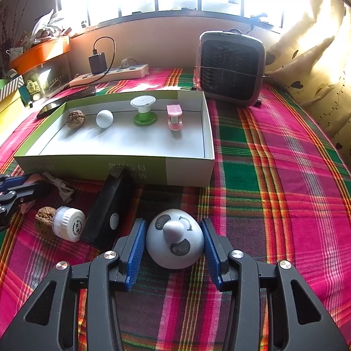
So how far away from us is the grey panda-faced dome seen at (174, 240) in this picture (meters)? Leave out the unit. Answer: 0.100
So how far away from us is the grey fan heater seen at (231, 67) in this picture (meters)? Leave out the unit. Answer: 0.215
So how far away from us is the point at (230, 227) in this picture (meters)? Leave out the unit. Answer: 0.126
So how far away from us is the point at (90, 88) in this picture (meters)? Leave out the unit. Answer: 0.336
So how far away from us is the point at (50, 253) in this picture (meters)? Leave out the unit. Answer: 0.105
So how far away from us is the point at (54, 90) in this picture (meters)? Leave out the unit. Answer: 0.451
